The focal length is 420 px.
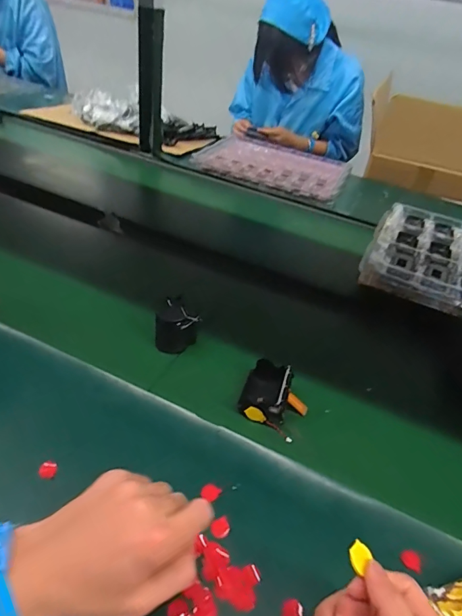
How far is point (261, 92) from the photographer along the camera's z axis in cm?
136.4

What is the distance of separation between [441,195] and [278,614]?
3.655ft

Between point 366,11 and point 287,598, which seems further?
point 366,11

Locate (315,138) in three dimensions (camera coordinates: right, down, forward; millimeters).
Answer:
(273, -552, 1376)

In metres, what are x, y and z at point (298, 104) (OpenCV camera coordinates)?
(0.211, -0.641, 1.331)

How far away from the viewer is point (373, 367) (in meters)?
0.82

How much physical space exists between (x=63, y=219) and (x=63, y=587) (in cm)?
68.8

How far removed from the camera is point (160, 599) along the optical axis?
27.2 centimetres

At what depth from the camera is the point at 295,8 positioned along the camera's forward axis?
1.05 meters

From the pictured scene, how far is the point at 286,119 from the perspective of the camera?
1.37 m

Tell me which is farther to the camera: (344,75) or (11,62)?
(11,62)

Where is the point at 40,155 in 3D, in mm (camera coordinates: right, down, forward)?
(-506, -406, 1122)

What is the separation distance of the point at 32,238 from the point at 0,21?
130.1 cm

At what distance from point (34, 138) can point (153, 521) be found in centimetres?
119.0

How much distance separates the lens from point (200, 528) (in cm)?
29.0

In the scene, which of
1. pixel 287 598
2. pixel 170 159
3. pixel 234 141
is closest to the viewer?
pixel 287 598

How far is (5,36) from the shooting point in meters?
1.59

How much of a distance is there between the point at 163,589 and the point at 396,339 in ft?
2.11

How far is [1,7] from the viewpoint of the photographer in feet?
5.04

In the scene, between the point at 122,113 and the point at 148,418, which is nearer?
the point at 148,418

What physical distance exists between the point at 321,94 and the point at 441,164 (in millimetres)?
425

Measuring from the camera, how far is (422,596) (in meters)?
0.28

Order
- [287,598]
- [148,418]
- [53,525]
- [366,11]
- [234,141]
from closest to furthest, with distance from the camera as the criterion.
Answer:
[53,525], [287,598], [148,418], [234,141], [366,11]
